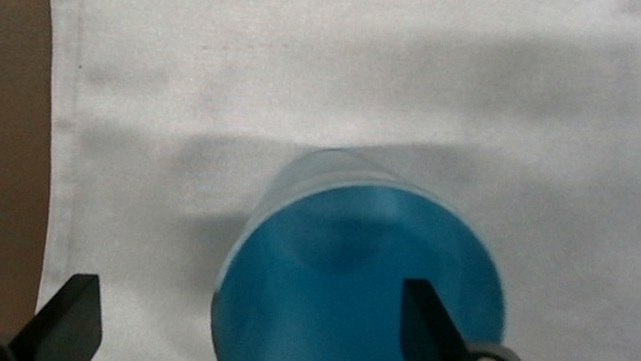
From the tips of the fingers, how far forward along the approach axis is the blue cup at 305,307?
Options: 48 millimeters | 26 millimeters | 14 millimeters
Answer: 26 millimeters
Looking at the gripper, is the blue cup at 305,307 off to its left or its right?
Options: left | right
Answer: right
